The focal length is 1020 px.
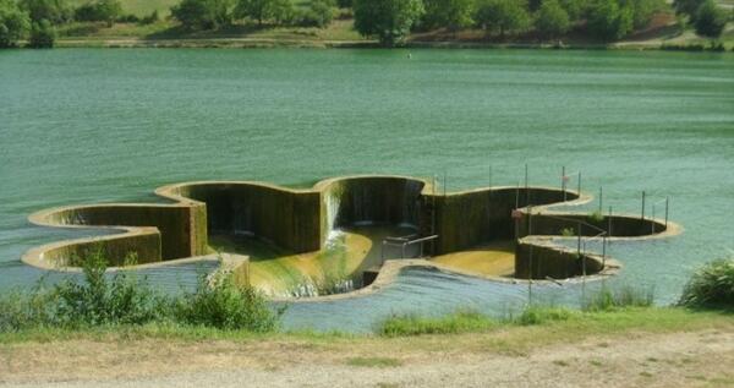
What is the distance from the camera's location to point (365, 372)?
51.5 feet

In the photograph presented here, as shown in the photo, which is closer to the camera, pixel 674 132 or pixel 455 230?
pixel 455 230

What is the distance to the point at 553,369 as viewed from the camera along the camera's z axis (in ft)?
52.6

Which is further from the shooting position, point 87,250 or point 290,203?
point 290,203

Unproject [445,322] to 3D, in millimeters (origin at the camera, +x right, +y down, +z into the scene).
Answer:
(1462, 2380, 18875)

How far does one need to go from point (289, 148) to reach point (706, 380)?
129ft

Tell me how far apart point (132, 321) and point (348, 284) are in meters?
14.8

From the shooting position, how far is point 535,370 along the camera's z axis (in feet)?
52.3

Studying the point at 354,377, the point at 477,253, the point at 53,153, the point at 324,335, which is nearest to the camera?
the point at 354,377

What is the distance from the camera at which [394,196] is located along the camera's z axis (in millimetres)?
40062

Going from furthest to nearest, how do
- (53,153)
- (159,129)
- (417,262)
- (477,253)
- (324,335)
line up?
(159,129) → (53,153) → (477,253) → (417,262) → (324,335)

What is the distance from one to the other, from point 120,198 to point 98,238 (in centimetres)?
1007

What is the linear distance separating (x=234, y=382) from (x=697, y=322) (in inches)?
357

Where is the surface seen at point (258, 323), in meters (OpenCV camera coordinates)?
(-2.01, 2.40, 18.89)

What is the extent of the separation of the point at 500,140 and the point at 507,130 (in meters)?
4.43

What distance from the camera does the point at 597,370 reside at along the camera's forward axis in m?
16.0

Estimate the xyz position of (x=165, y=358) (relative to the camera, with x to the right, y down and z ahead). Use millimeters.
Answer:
(-3194, 2602, 16172)

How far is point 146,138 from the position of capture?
5556 cm

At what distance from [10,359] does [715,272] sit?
44.8 feet

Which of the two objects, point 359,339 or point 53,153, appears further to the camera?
point 53,153

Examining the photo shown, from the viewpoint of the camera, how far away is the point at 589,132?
6162 cm

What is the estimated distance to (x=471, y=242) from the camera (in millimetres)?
37125

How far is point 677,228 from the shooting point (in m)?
33.8
